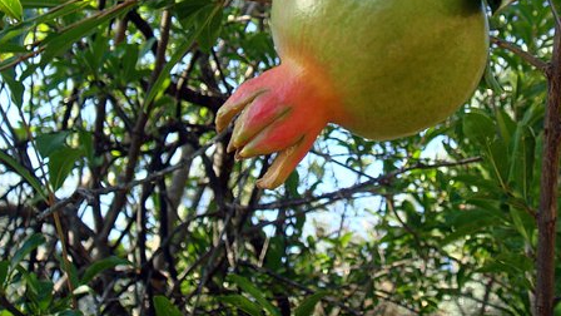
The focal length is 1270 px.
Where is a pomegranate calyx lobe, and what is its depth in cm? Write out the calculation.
Pixel: (277, 118)
Endpoints: (239, 158), (313, 73)
Size in the image = √((313 − 239)² + (158 − 73)²) = 113 px
Real size ≈ 3.8 cm
Distance = focal length × real size ÷ size in the image = 1270 × 3.8 ÷ 113 = 42.7 cm
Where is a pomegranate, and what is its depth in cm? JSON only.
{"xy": [360, 45], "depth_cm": 40.1}
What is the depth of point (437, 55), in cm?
40.9
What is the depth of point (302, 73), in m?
0.42
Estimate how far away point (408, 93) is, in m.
0.41
